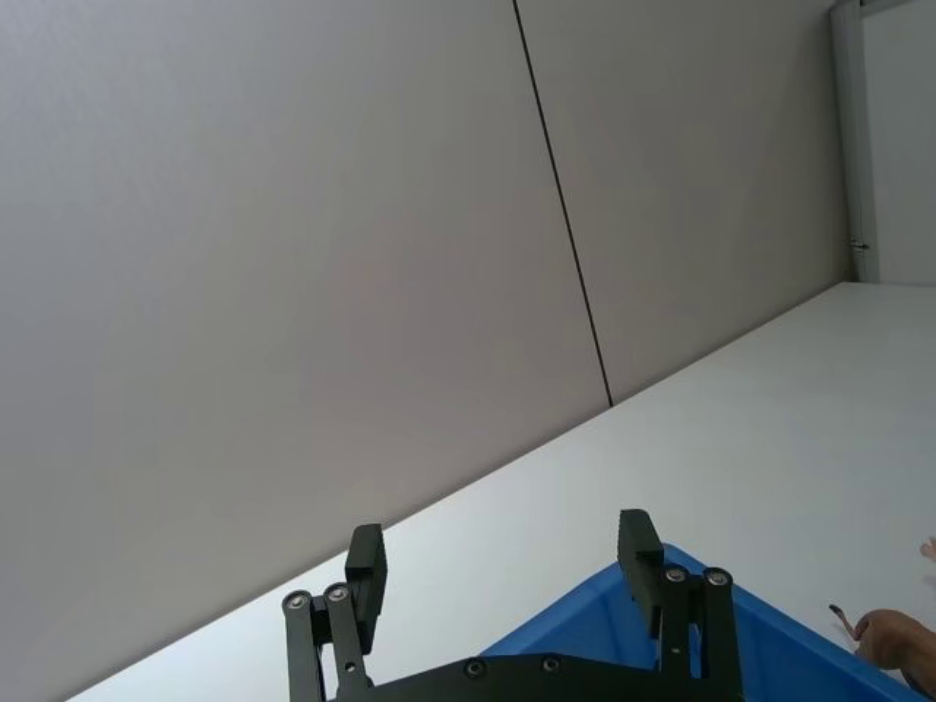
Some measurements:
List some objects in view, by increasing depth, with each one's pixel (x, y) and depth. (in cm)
1. blue plastic bin: [783, 660], 25.8 cm
2. brown toy animal: [892, 639], 27.4 cm

